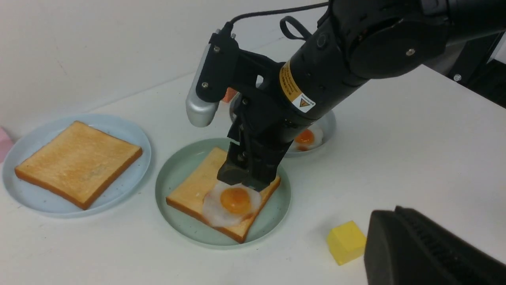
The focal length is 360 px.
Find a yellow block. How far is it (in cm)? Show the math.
Position in the image: (346, 242)
Edges: (339, 225), (355, 259)
Span in pixels = √((355 − 339)² + (259 − 225)²) = 38 px
True span ≈ 4.4 cm
Distance = focal length × true span ÷ span in pixels = 360 × 4.4 ÷ 38 = 41.7 cm
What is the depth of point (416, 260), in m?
0.083
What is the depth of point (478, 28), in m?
0.215
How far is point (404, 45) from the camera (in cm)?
22.0
